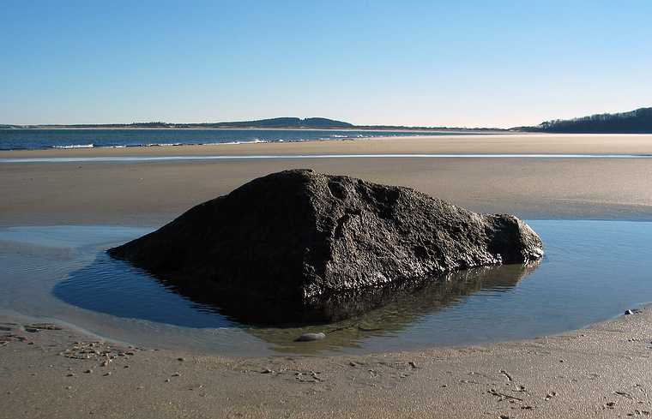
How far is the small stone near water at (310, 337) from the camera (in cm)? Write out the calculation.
Endpoints: (295, 338), (326, 336)
Real span ≈ 22.6 cm
Span in pixels = √((326 - 295)² + (338 - 336)²) = 31 px
Focal length ≈ 640 px
Distance = focal length × real span / span in pixels = 640 × 22.6 / 31 = 466.6 cm
